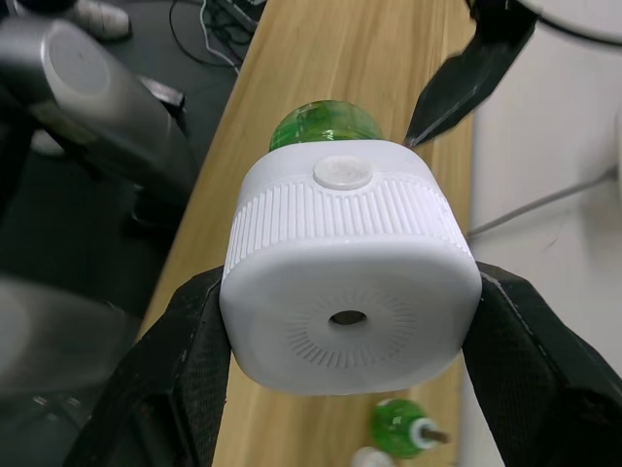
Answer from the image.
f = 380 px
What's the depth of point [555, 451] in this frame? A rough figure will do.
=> 0.06 m
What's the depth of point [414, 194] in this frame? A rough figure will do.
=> 0.08 m
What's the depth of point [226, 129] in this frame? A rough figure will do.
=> 0.35 m
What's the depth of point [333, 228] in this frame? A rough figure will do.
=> 0.07 m
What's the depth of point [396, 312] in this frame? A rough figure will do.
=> 0.08 m
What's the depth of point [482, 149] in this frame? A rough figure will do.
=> 0.47 m
